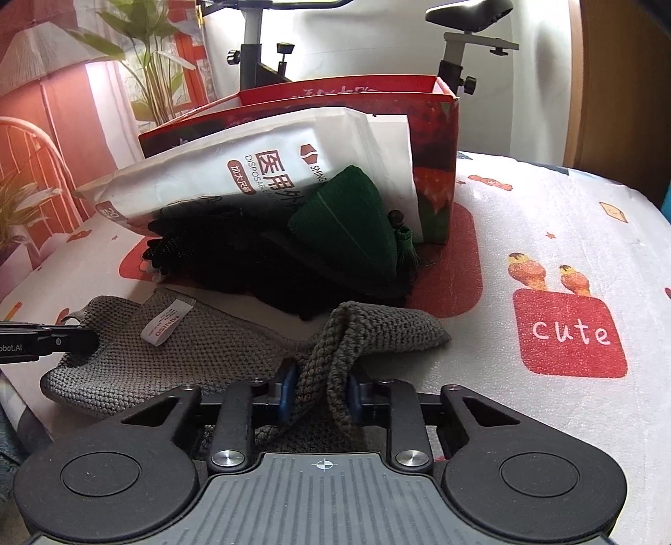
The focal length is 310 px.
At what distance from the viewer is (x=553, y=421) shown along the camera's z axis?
0.128 meters

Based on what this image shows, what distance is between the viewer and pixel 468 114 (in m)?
0.903

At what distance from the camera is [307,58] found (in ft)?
3.051

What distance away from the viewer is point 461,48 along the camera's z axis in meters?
0.558

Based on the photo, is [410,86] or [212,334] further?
[410,86]

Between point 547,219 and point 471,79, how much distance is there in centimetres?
60.1

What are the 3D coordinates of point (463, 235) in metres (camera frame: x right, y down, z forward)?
(0.133, -0.053, 0.266)

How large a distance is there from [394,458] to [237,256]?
19.9cm

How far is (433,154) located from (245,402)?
20.9cm

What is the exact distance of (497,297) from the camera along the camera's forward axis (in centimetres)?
20.5

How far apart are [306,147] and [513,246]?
20.4cm

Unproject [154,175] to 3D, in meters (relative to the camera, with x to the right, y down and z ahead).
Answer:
(-0.121, -0.086, 0.194)

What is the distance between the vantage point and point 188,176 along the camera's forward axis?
0.190 m

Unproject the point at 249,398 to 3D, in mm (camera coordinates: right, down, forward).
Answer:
(-20, 30, 84)

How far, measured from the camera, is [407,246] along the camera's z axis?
0.202 metres

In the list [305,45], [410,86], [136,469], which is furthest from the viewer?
[305,45]

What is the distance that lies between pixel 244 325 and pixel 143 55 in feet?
2.362

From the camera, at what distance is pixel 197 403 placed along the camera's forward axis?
8.2 centimetres

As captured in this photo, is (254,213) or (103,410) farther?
(254,213)

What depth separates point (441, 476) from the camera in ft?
0.168

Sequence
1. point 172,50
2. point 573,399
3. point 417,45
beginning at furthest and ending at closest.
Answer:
point 417,45, point 172,50, point 573,399

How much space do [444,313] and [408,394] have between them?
5.23 inches

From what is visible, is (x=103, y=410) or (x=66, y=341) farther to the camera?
(x=66, y=341)
